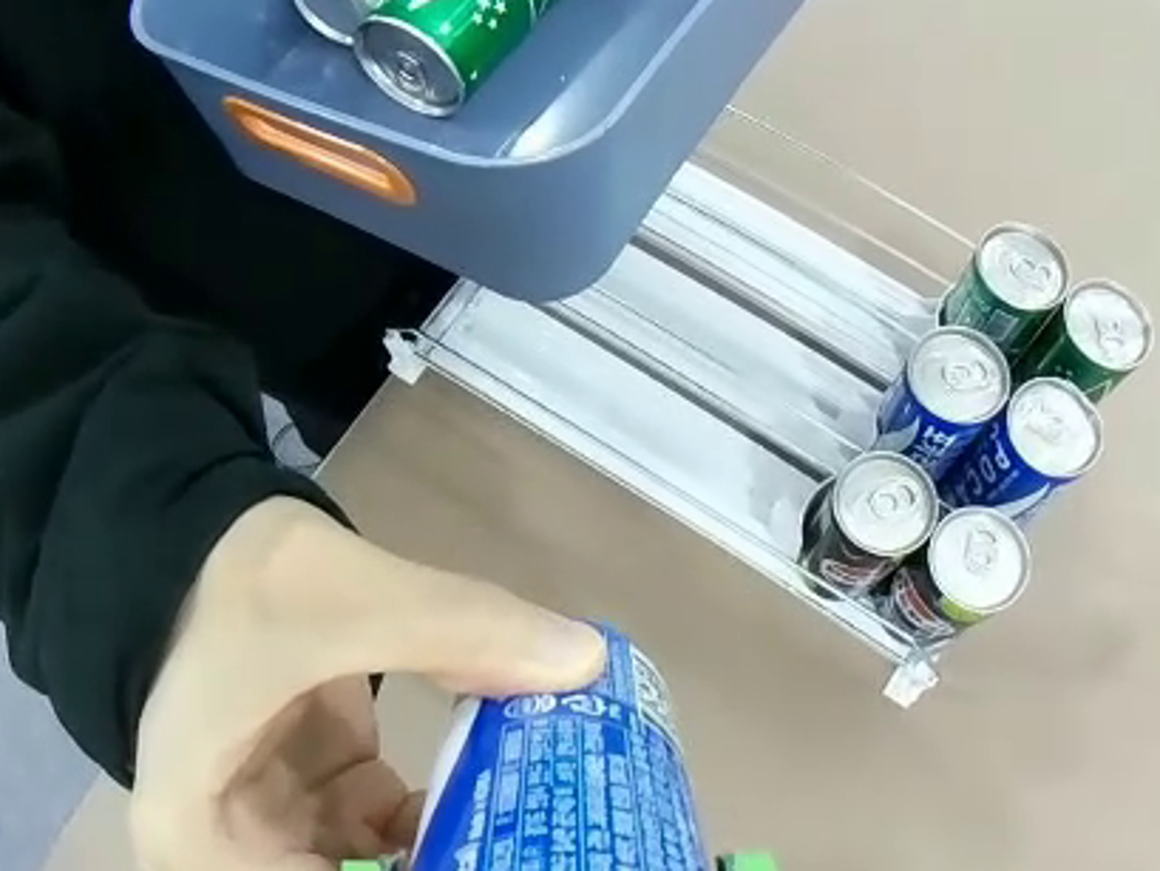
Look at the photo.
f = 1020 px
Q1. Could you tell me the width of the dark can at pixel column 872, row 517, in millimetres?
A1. 49 millimeters

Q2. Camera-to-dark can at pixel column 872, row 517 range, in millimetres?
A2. 469 millimeters

